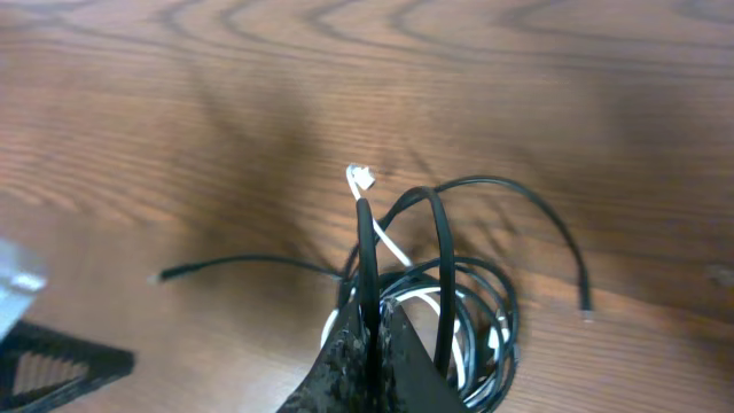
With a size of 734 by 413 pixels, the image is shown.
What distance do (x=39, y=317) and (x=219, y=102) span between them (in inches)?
10.98

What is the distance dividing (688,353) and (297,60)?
394mm

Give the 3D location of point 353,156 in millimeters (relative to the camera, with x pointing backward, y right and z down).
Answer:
(-333, -9, -43)

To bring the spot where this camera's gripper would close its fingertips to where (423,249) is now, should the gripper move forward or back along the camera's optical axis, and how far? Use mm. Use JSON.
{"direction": "forward", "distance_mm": 199}

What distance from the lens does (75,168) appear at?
0.41m

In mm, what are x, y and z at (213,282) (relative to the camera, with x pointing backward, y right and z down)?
(-331, -133, 70)

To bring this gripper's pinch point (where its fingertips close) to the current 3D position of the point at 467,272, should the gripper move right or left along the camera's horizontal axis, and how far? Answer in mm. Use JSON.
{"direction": "right", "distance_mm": 78}

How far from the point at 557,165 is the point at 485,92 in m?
0.09

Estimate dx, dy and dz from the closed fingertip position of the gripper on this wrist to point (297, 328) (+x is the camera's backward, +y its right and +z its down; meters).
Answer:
(-0.206, -0.053, 0.065)

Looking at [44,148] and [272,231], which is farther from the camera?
[44,148]

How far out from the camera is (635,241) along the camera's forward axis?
0.26m

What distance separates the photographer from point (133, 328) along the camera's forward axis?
33.8cm

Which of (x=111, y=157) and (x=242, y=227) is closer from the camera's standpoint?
(x=242, y=227)

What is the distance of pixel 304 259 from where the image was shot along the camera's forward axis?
0.32 metres

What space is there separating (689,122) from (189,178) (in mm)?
428

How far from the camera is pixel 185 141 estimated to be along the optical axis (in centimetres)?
38.5

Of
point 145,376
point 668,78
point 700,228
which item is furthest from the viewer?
point 145,376

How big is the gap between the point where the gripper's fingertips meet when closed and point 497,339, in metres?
0.20

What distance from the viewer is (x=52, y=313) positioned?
36.4cm

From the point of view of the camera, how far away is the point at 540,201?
0.928 ft

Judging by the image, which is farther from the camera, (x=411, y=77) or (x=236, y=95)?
(x=236, y=95)

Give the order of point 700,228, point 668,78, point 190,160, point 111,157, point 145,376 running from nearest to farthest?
point 700,228 < point 668,78 < point 145,376 < point 190,160 < point 111,157

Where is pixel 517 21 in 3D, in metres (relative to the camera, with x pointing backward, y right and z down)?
(-0.332, 0.139, -0.165)

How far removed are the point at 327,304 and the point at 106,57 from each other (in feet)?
1.38

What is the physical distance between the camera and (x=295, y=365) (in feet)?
0.96

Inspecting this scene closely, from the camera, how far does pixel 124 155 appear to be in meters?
0.40

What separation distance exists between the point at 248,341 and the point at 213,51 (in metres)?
0.31
